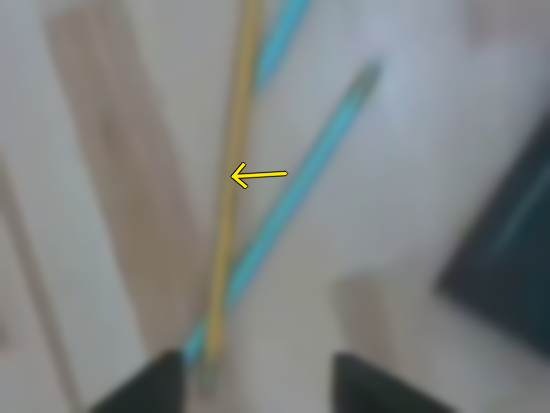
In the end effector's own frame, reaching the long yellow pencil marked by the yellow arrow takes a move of 0.00 meters to the left, 0.01 meters up and 0.15 meters forward.
